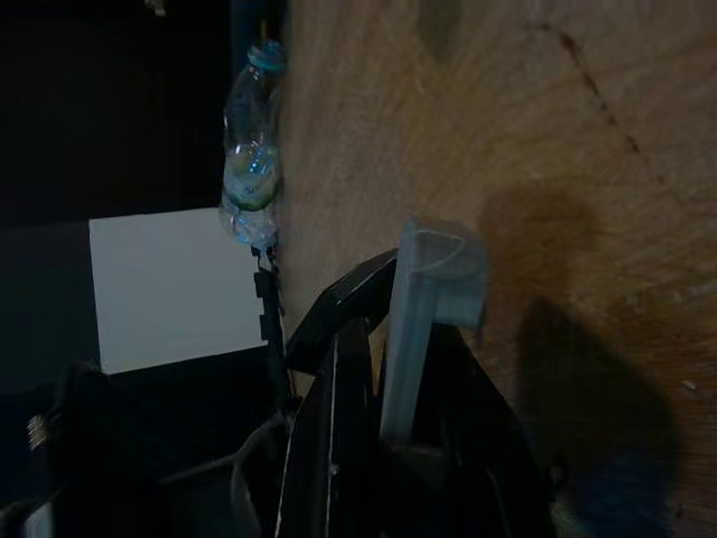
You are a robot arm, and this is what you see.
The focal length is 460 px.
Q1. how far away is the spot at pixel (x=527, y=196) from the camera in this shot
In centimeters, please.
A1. 9.7 cm

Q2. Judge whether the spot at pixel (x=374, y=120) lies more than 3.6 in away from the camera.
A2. yes

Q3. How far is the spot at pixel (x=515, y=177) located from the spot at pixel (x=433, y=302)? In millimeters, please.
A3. 47 mm

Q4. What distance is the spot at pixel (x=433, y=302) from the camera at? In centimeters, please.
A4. 6.7 cm

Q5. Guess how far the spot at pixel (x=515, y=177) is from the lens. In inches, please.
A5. 3.9 in

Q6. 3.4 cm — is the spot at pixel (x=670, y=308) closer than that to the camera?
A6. no

